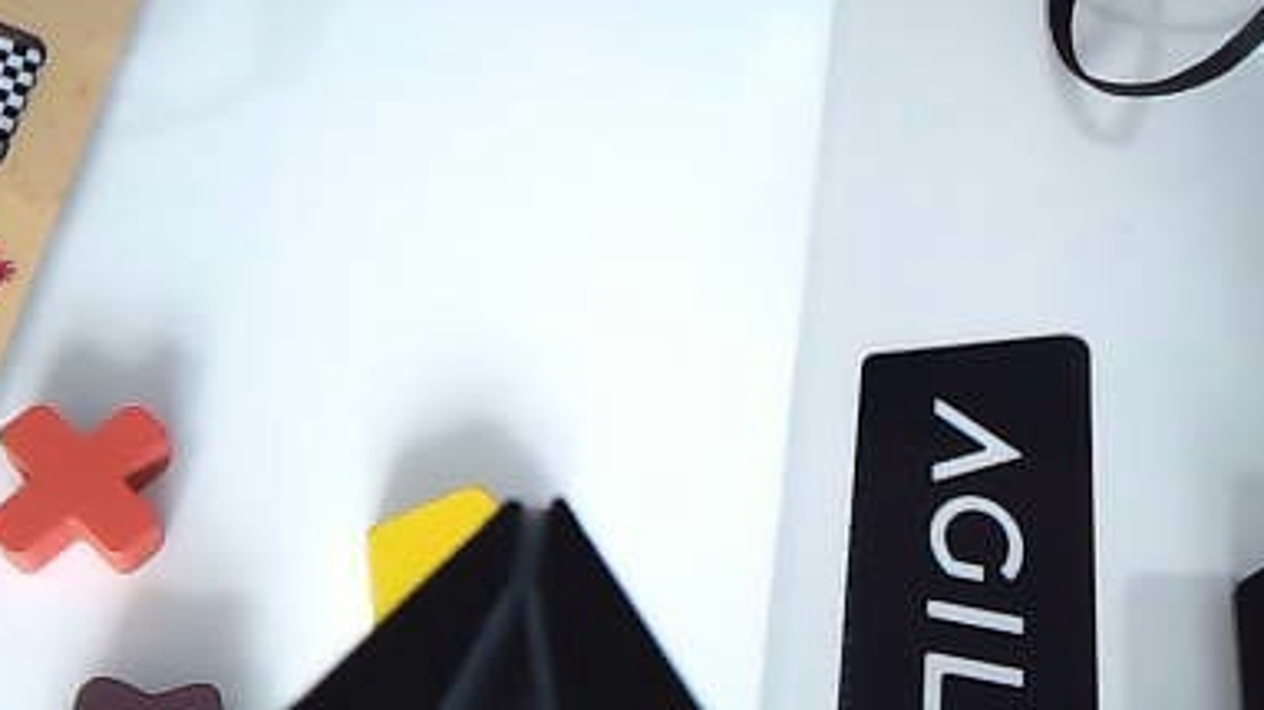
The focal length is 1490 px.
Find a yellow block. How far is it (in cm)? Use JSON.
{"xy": [414, 543], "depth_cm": 37.7}
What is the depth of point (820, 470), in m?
0.496
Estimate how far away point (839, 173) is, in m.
0.558
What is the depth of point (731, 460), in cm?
42.4
